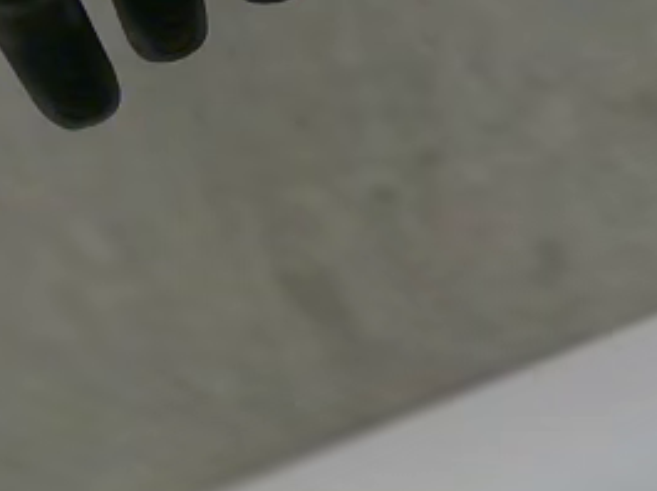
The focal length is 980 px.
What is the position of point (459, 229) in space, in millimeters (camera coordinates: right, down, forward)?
(94, -11, 690)

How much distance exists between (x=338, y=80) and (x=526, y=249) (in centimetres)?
18.2

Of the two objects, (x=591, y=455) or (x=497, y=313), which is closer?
(x=591, y=455)

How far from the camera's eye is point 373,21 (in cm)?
66.8

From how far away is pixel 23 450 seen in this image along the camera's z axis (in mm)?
605

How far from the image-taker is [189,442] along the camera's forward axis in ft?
2.084

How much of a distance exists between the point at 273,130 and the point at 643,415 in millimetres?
296

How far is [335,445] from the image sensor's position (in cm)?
66.0

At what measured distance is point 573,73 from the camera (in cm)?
71.6

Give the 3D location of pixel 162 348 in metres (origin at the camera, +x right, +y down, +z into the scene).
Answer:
(-0.103, 0.066, 0.629)

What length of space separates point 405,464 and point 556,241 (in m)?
0.222

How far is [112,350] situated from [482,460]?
0.238m

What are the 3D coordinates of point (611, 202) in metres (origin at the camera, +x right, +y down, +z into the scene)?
(0.216, -0.033, 0.729)

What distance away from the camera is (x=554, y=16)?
2.328 feet

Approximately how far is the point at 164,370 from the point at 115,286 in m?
0.061

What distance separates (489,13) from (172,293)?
0.963 feet

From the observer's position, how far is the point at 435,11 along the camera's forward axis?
68.1cm

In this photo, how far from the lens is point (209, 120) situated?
63.6cm

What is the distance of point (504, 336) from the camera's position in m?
0.702
